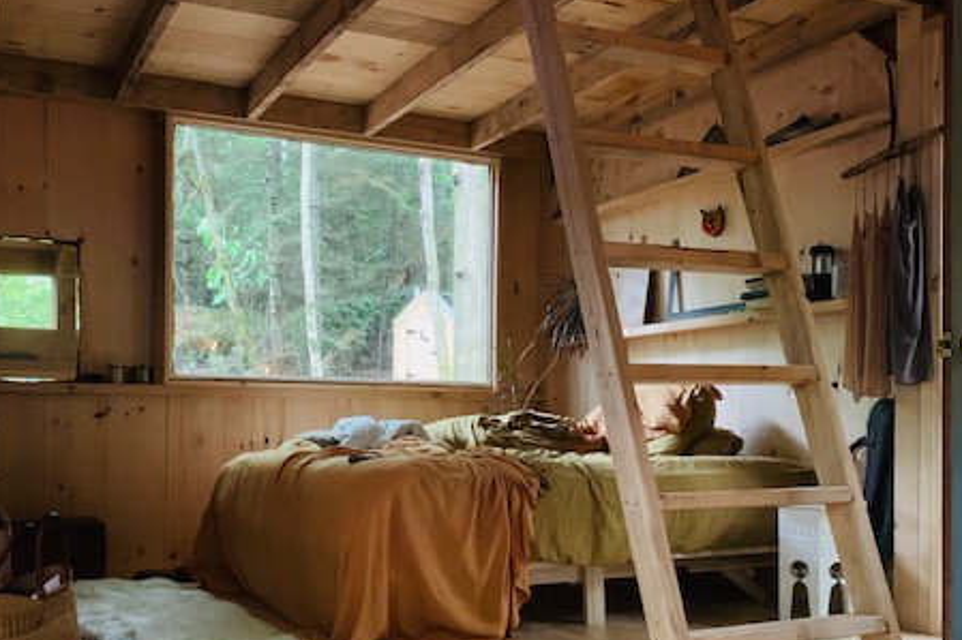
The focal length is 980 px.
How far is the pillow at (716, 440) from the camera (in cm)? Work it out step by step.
Edge pixels: (692, 445), (743, 444)
True span ≈ 22.7 cm
Span in the image = sqrt((743 - 692)^2 + (445 - 444)^2) = 51 px
Depth = focal length * true span / span in the image = 980 * 22.7 / 51 = 436.2 cm
